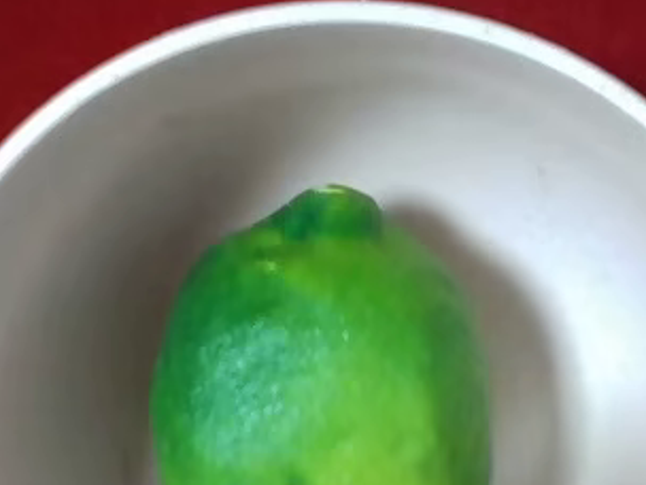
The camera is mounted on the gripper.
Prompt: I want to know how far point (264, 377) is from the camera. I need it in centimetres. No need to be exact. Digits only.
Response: 21

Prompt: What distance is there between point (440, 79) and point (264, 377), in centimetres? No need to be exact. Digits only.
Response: 6

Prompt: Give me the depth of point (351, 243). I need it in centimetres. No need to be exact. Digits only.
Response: 22

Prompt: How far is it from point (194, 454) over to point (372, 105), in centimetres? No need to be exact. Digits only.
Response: 7

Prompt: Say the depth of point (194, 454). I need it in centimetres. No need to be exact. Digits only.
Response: 22

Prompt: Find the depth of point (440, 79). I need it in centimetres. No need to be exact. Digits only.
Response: 22

